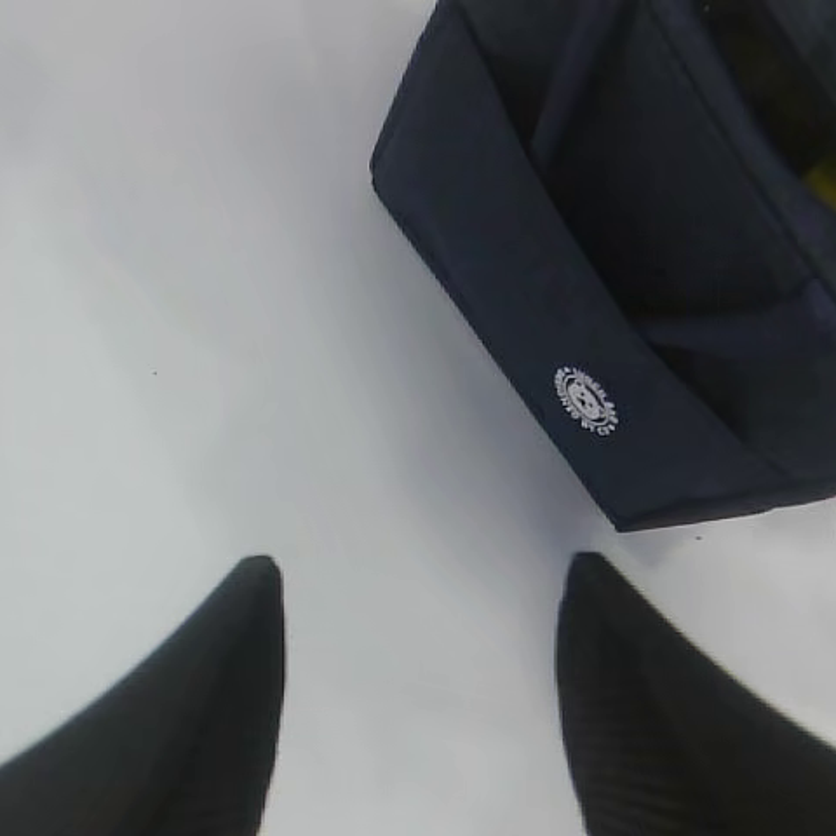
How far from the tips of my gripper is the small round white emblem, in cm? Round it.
23
